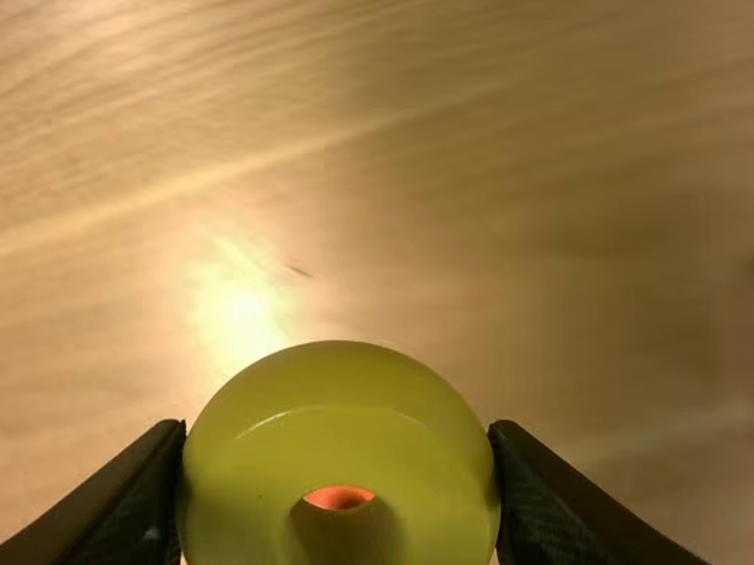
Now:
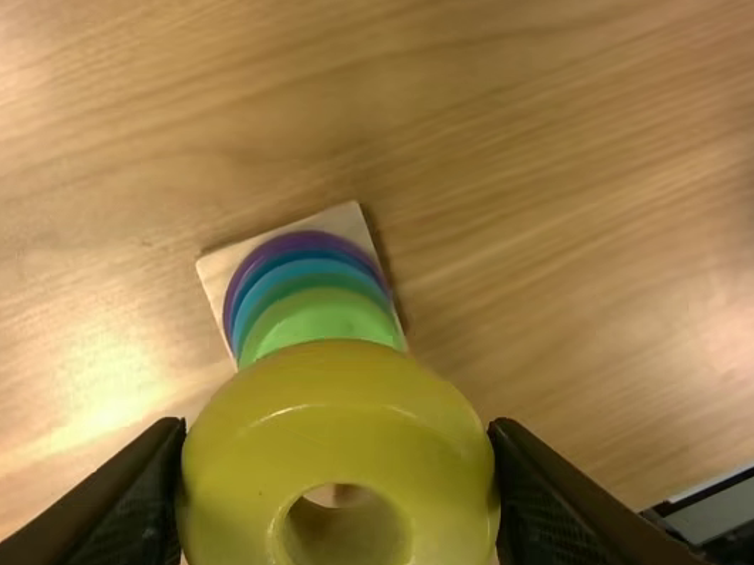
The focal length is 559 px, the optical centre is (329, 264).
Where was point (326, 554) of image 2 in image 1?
moved
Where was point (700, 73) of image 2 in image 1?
out of view
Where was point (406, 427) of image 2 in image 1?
moved
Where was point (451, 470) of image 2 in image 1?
moved
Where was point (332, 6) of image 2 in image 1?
out of view
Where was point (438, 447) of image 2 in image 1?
moved
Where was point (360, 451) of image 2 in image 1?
moved
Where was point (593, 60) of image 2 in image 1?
out of view
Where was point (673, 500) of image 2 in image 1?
out of view
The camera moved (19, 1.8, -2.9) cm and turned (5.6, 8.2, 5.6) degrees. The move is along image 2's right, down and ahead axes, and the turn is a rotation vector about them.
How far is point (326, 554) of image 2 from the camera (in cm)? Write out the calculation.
Match in image 1: it moved, so can't triangulate
Depth by eye ≈ 8.3 cm
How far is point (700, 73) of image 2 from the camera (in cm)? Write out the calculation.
Match in image 1: out of view, so can't triangulate
Depth by eye ≈ 30.3 cm
